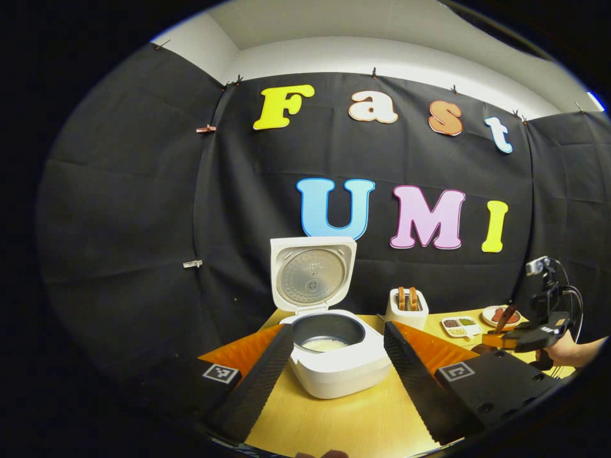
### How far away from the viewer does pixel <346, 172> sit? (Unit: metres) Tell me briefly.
Approximately 0.835 m.

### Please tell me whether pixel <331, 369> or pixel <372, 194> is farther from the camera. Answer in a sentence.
That would be pixel <372, 194>.

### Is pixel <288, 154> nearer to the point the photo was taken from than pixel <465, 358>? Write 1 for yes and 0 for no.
0

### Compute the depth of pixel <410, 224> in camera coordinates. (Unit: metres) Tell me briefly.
Somewhere near 0.797 m.

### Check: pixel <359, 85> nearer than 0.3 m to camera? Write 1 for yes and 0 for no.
0

